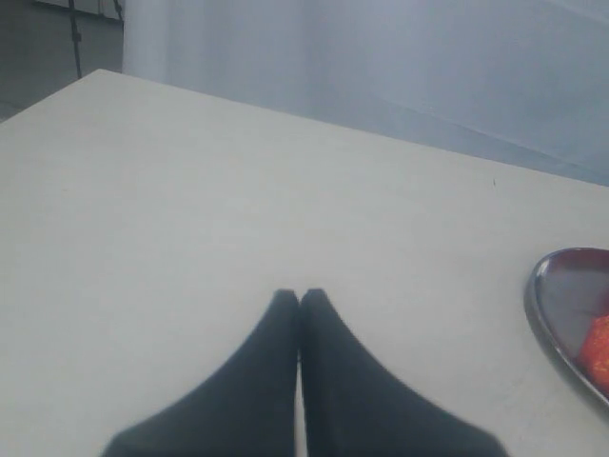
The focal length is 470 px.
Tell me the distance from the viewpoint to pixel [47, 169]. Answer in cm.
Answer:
Roughly 45 cm from the viewpoint.
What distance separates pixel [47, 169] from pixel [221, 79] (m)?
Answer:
Straight line: 0.55 m.
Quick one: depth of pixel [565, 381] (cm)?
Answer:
It's roughly 35 cm from the lens.
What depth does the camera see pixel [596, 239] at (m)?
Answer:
0.54 m, roughly.
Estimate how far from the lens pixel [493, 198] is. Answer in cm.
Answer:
About 57 cm.
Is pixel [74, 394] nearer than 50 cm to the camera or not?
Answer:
yes
